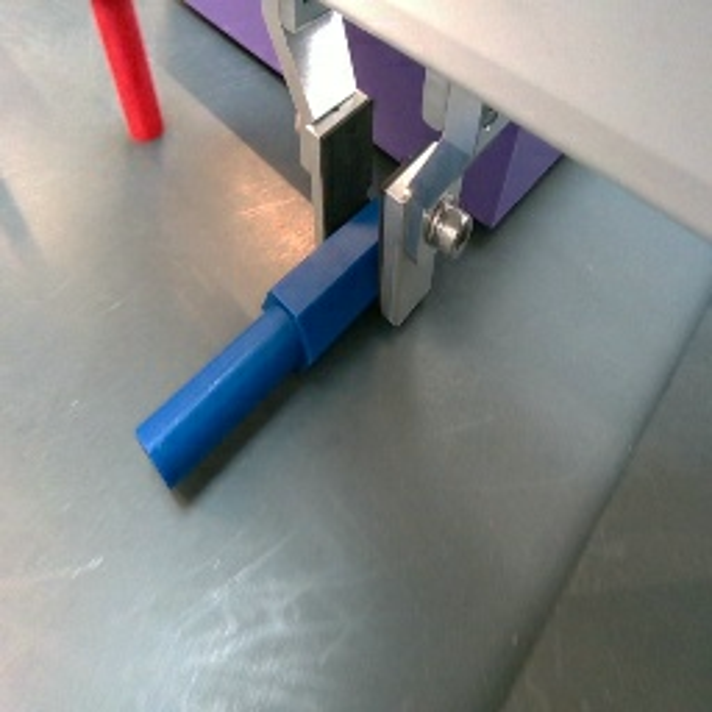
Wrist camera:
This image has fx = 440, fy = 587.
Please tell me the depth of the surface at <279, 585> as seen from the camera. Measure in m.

It's 0.107 m away.

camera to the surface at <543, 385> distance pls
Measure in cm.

The surface at <543, 385> sits about 13.7 cm away.

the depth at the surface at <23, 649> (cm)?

About 9.8 cm from the camera.

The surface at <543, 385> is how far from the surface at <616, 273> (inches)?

Best guess: 2.2 in.

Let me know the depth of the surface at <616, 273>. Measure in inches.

The camera is 6.4 in from the surface at <616, 273>.

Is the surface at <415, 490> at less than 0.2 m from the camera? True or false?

True.

